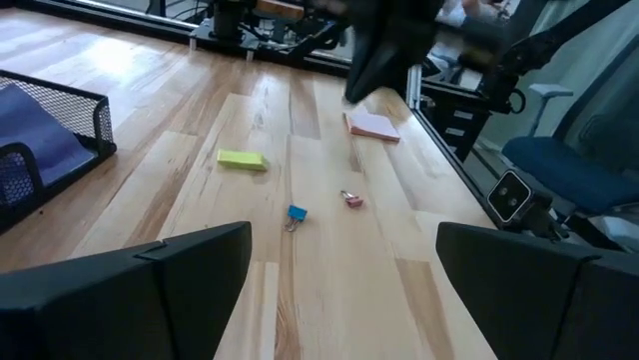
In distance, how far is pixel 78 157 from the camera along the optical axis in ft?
0.91

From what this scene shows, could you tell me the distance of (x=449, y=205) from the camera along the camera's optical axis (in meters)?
0.37

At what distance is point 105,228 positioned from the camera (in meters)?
0.23

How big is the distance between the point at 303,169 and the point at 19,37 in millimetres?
497

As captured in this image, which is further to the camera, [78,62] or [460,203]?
[78,62]

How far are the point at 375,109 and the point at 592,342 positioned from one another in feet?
1.80

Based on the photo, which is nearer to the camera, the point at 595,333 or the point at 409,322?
the point at 595,333

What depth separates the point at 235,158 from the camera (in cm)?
33.9

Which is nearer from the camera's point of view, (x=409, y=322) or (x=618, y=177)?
(x=409, y=322)

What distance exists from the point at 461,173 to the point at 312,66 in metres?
0.40

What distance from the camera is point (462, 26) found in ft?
0.84

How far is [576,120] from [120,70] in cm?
208.0

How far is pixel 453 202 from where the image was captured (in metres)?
0.38

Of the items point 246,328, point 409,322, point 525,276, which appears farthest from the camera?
point 409,322

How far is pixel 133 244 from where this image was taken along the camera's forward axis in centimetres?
22.7

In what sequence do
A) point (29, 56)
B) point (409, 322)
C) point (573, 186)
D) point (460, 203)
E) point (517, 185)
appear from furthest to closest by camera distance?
point (573, 186), point (29, 56), point (460, 203), point (517, 185), point (409, 322)

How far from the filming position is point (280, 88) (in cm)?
55.8

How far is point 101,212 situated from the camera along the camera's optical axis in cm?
24.3

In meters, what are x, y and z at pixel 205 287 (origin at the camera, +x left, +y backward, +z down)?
(0.029, -0.079, 0.026)

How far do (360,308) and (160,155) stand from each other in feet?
0.79

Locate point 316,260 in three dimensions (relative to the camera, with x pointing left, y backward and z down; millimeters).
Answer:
(4, -254, 61)

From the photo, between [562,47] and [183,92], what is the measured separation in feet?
9.50

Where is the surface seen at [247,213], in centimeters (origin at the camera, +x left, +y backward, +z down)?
(6.5, -28.0, 2.7)
